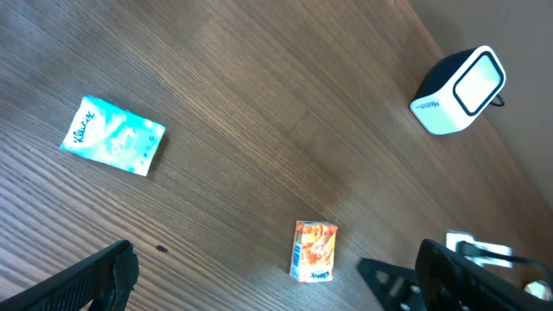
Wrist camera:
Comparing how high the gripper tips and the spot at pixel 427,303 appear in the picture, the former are higher.
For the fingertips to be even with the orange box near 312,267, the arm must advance 18.5 cm.
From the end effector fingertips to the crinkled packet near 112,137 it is 22.0 cm.
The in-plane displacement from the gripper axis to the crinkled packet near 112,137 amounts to 14.8 cm to the left and 2.3 cm down.
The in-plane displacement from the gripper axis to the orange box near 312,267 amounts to 4.5 cm to the right and 20.9 cm down.
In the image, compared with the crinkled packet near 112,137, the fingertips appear lower.
